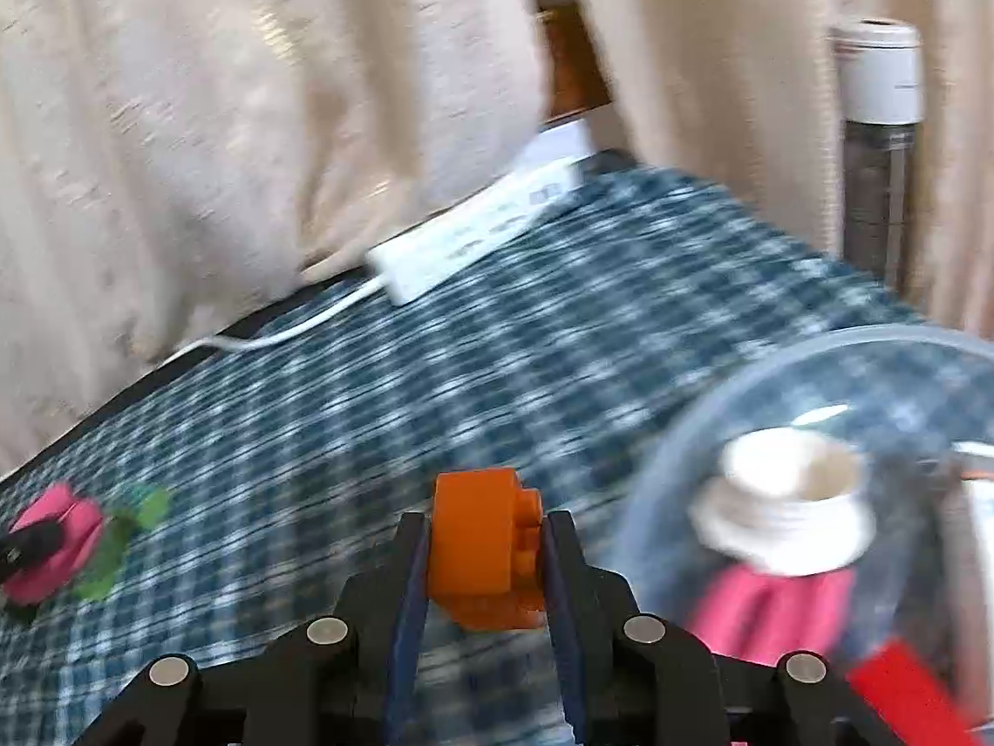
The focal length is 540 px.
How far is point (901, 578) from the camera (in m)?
0.146
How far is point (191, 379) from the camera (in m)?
0.466
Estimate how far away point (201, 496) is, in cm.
32.6
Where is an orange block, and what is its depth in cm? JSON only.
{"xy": [485, 523], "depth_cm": 11.7}
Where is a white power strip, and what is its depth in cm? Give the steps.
Position in the image: (432, 252)
Endpoints: (465, 201), (492, 250)
Size in pixels = sqrt((492 - 465)^2 + (250 - 201)^2) = 56 px
True size ≈ 4.6 cm
Depth = focal length * true size / size in pixels = 540 * 4.6 / 56 = 44.4 cm
